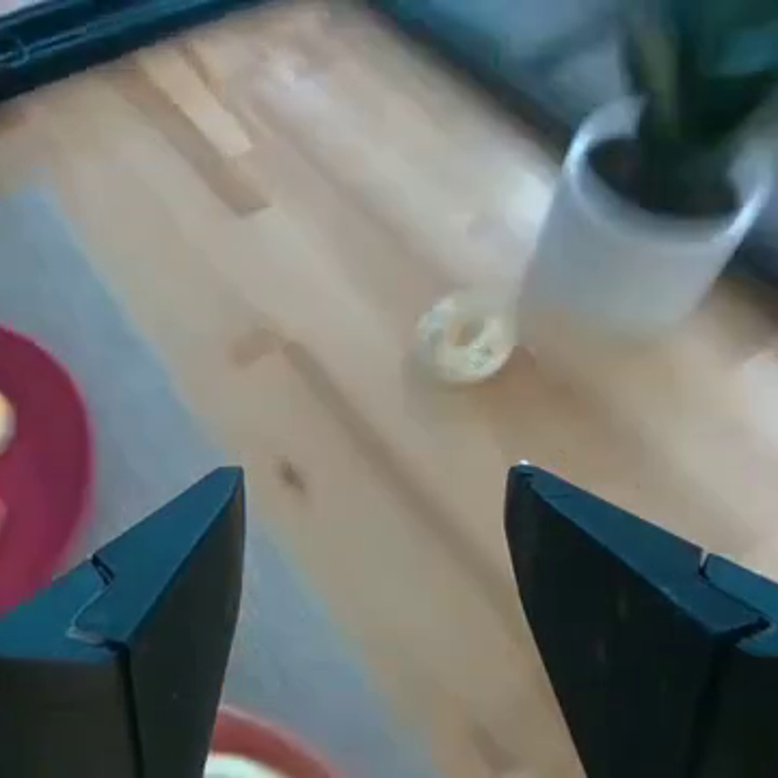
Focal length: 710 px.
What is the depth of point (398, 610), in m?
0.30
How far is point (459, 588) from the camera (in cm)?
31.0
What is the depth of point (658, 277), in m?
0.34
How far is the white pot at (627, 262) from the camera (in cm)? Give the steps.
Actual size ≈ 8.8 cm
Edges: (549, 211), (716, 276)
Size in the image = √((716 - 549)² + (276 - 211)²) = 179 px
Distance from the camera = focal length · actual size / size in the image = 710 · 8.8 / 179 = 34.9 cm
